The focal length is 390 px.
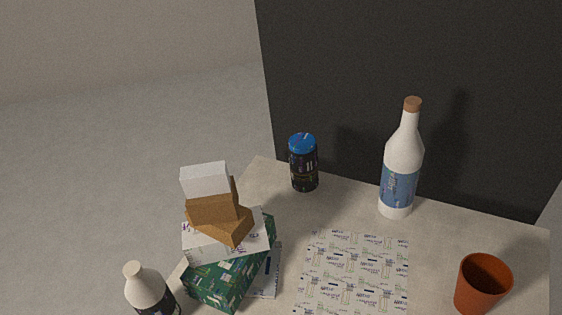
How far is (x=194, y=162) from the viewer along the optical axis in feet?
7.788

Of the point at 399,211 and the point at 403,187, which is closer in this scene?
the point at 403,187

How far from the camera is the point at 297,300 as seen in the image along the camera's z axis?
75.9cm

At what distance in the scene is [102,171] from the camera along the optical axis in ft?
7.846

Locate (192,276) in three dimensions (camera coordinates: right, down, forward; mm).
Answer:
(-165, 225, 715)

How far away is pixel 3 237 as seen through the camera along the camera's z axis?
6.797ft

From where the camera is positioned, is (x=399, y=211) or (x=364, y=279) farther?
(x=399, y=211)

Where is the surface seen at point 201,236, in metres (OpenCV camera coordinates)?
(-0.147, 0.146, 0.706)

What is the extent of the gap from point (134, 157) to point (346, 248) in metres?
1.960

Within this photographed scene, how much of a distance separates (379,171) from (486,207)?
0.936 feet

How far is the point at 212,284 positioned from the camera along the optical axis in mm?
700

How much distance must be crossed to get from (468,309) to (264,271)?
385mm

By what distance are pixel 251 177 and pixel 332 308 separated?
0.409 meters

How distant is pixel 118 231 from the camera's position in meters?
2.030

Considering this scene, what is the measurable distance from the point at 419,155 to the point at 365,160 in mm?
338

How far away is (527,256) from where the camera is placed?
0.785 metres

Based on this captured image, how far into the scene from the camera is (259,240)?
2.353 feet

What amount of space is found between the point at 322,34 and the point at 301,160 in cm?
29.3

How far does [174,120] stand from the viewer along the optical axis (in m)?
2.717

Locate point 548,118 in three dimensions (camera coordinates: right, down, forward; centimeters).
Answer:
(54.4, -7.9, 80.0)
